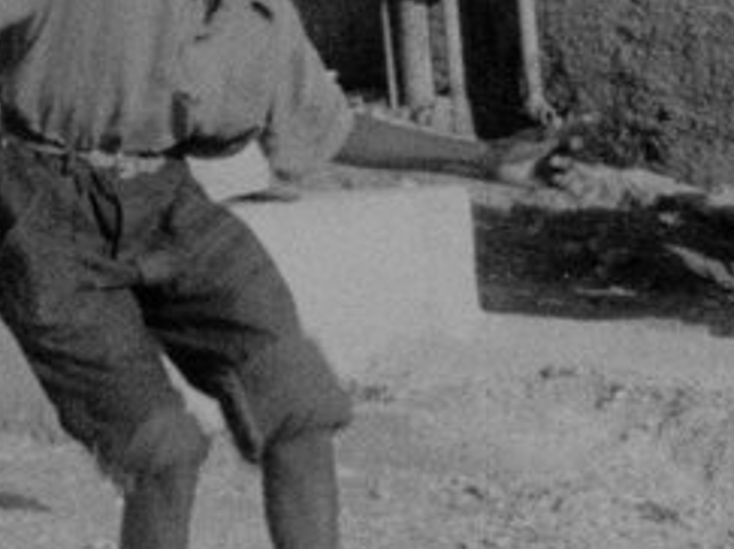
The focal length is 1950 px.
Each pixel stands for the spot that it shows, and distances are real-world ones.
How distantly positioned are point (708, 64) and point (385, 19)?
1.66 metres

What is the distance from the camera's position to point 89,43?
3.00m

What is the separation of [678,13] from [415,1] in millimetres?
1369

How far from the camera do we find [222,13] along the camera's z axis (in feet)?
10.2

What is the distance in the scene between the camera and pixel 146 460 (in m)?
3.03

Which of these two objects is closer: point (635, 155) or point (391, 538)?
point (391, 538)

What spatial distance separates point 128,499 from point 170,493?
80mm

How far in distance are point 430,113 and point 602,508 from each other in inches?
202

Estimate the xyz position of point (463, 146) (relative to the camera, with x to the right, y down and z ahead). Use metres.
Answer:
(0.15, -0.20, 3.14)

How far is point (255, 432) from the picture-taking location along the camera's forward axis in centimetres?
312

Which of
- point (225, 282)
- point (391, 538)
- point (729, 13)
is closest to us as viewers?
point (225, 282)

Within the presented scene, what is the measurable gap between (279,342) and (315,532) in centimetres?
31

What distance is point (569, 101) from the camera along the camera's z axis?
950 cm

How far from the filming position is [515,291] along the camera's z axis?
763 cm

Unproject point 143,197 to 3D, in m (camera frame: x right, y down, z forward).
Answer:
(-0.35, -0.12, 3.08)

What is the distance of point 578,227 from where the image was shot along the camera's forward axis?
837 cm

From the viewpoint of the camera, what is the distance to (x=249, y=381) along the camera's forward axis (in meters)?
3.15

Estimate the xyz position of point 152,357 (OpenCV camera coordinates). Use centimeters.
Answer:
(-34, 13, 312)

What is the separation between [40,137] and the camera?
306 centimetres

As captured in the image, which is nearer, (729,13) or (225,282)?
(225,282)

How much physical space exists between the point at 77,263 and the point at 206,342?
0.27 metres

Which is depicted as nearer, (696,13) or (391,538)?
(391,538)

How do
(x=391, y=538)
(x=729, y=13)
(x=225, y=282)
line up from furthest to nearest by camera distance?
1. (x=729, y=13)
2. (x=391, y=538)
3. (x=225, y=282)
